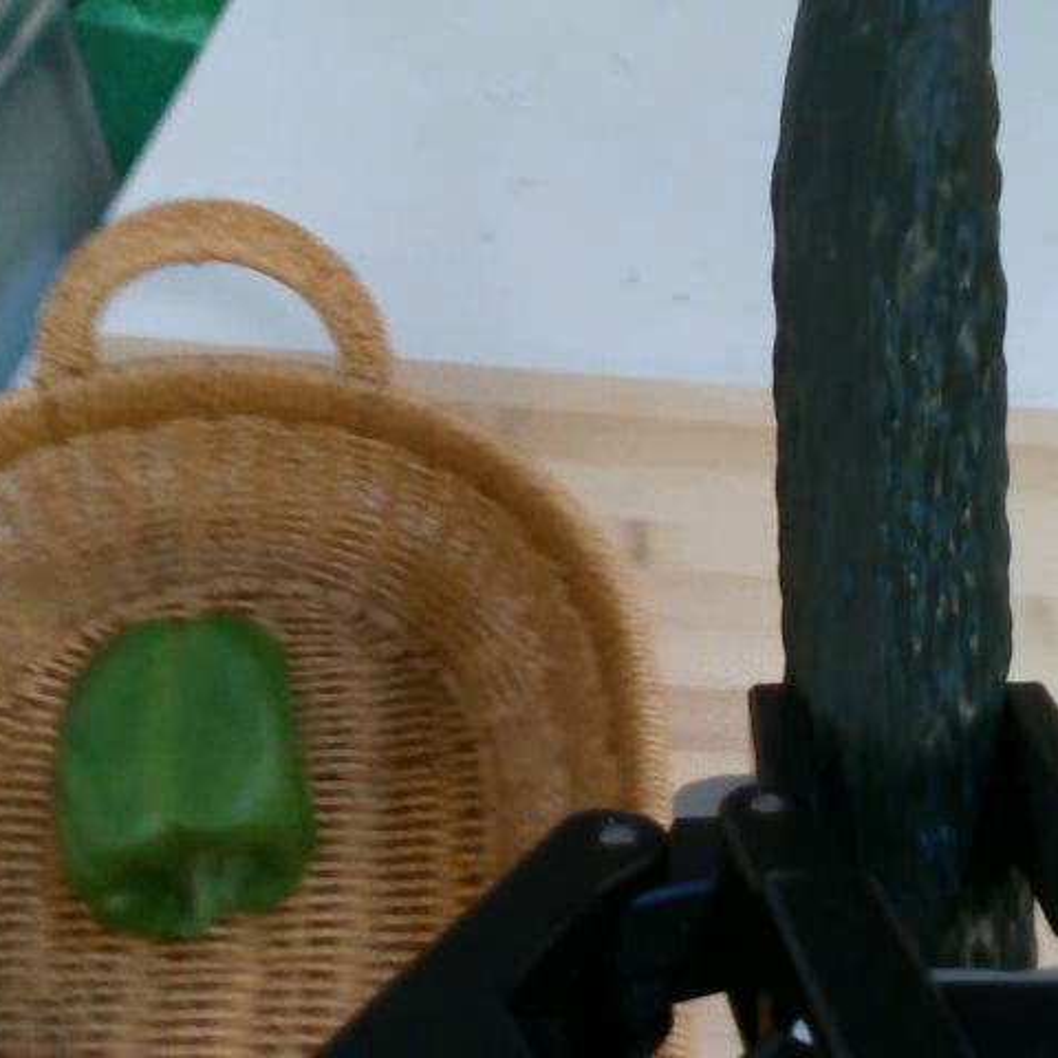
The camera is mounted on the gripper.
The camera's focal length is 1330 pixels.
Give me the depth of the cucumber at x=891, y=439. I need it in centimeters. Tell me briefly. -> Relative to the camera, the cucumber at x=891, y=439 sits at a depth of 16.2cm.
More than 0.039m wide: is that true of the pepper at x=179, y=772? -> yes
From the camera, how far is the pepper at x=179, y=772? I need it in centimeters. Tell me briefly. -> The camera sees the pepper at x=179, y=772 at a depth of 36.6cm.
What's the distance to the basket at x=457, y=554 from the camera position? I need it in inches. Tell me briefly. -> Relative to the camera, the basket at x=457, y=554 sits at a depth of 18.2in.
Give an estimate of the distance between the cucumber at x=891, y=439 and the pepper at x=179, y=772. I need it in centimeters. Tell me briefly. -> From the cucumber at x=891, y=439 to the pepper at x=179, y=772 it is 27.0cm.
